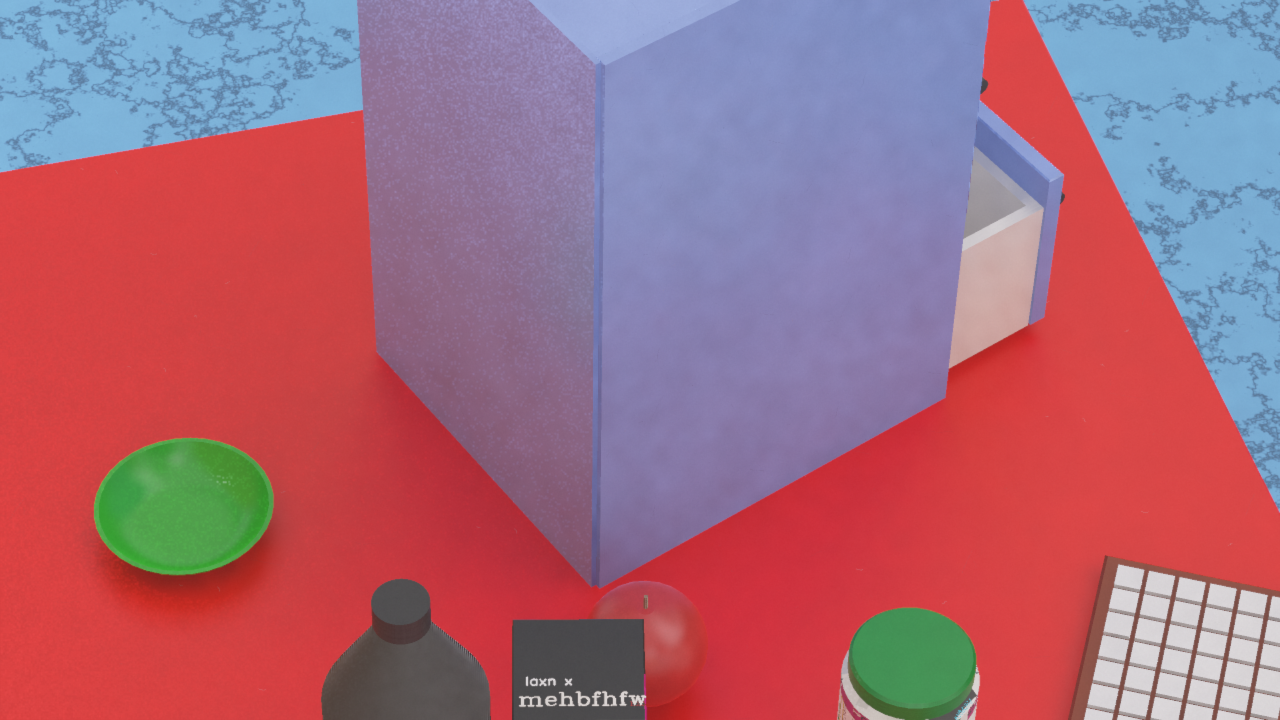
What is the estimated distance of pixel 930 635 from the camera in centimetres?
209.8

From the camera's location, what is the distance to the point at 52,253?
2461 mm

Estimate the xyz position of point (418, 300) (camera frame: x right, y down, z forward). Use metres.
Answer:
(-0.138, -0.037, 2.305)

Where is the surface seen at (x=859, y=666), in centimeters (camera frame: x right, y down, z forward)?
(12.4, 17.3, 208.2)

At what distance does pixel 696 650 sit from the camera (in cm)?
217.9

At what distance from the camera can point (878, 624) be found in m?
2.103

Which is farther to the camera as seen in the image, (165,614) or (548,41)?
(165,614)

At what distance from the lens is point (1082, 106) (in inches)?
154.13

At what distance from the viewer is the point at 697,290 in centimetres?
213.5

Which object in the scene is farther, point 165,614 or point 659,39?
point 165,614

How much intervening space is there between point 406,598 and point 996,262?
61.6cm

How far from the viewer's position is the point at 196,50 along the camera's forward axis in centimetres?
395.3

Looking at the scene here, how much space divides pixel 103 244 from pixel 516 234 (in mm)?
439

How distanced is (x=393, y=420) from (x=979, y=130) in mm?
418

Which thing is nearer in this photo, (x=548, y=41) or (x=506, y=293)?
(x=548, y=41)

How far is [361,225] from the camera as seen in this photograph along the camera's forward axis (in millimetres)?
2483

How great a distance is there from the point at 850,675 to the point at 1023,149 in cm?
41.9
